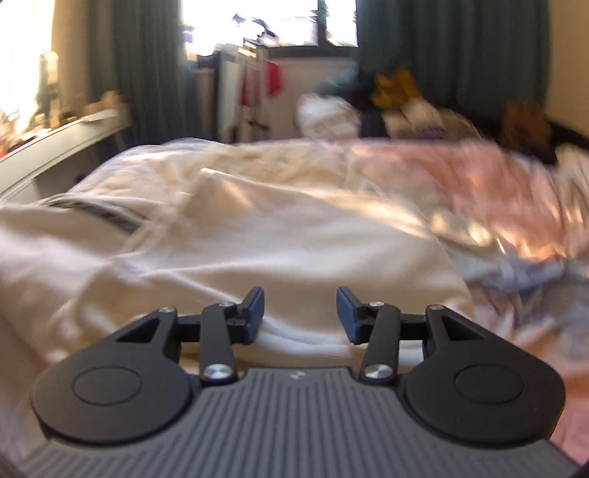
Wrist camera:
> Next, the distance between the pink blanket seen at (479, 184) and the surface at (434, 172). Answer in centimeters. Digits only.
9.1
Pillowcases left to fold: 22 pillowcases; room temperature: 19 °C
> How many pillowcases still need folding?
There are 22 pillowcases left to fold.
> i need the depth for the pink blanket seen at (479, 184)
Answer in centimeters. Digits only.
42.2
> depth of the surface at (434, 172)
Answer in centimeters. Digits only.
45.2
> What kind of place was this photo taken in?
It looks like a bedroom, with the camera looking across a bed.
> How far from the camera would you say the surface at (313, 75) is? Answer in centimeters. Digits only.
142.5
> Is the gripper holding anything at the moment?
No, its fingers are open with nothing gripped between them.
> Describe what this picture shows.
A black two-fingered gripper faces a pale pillow-like bundle on a bed with rumpled bedding, with dark curtains and a bright window blurred behind.
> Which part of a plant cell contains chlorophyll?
The chloroplasts
